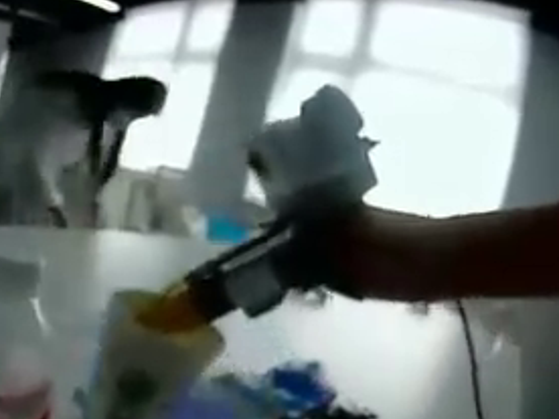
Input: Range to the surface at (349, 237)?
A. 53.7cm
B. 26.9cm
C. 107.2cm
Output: B
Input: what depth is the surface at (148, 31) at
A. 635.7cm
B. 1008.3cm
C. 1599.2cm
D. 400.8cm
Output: D
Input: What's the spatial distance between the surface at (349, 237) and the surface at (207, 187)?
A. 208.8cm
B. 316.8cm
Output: B
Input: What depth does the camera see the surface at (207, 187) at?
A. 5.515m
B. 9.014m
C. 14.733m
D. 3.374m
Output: D
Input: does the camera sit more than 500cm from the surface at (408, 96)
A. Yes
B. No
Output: B
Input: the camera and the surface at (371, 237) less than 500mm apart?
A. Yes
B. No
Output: A
